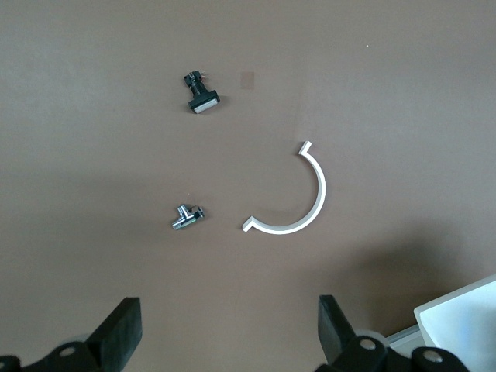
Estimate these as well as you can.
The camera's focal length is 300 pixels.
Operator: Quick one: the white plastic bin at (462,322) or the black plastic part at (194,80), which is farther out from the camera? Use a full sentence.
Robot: Between the black plastic part at (194,80) and the white plastic bin at (462,322), the greater distance from the camera belongs to the black plastic part.
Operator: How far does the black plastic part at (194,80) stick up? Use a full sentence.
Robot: The black plastic part at (194,80) stands 3.1 cm high.
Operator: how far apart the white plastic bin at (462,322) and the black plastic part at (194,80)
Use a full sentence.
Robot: From the white plastic bin at (462,322) to the black plastic part at (194,80) it is 51.1 cm.
